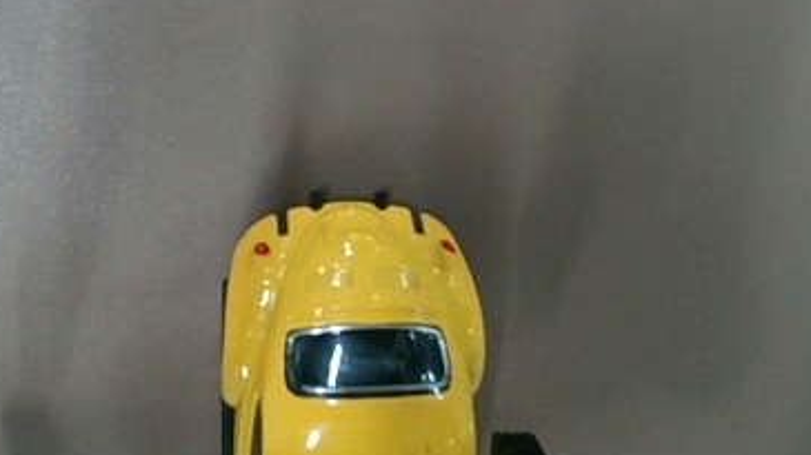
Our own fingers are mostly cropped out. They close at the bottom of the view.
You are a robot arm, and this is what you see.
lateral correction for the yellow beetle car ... right
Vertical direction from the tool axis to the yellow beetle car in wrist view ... up
